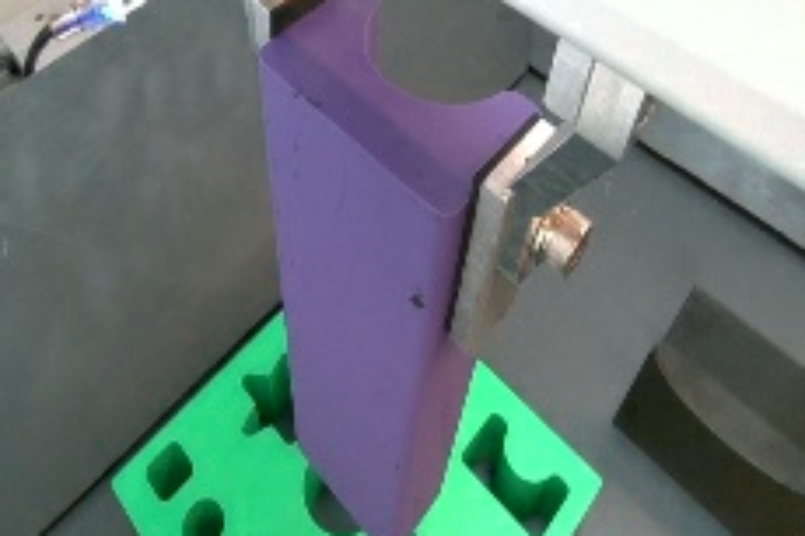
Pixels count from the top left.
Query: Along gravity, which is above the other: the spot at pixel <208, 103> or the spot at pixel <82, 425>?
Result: The spot at pixel <208, 103> is higher.
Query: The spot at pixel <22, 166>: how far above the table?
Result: It's 16 cm up.
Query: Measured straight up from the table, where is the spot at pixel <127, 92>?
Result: Its height is 15 cm.
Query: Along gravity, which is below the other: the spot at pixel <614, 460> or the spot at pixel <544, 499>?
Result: It's the spot at pixel <614, 460>.
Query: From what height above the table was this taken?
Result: The camera is at 38 cm.
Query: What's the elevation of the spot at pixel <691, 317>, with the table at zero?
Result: It's 3 cm up.
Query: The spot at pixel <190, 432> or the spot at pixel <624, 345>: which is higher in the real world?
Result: It's the spot at pixel <190, 432>.
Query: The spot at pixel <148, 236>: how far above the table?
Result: It's 8 cm up.
